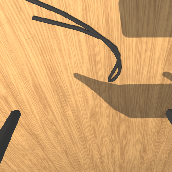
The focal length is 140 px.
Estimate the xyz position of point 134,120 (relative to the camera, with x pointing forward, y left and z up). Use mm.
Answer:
(268, -90, -64)

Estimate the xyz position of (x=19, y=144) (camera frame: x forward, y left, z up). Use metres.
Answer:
(0.290, 0.138, -0.123)

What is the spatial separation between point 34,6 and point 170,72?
19.4cm

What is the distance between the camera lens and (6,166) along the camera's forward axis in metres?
0.341

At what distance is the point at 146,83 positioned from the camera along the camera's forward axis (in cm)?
21.7

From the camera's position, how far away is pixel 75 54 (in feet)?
0.586

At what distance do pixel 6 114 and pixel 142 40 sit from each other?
0.235 metres

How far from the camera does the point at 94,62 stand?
18.8cm

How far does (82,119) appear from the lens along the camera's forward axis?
0.256m

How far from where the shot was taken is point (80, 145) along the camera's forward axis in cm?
30.8

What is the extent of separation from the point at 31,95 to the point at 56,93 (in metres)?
0.038

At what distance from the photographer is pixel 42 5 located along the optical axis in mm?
140

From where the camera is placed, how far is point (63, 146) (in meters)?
0.305

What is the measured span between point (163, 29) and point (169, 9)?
0.021 m

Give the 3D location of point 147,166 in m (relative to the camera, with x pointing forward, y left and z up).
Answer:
(0.393, -0.169, -0.220)

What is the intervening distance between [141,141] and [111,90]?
6.64 inches

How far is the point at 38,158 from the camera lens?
12.95 inches
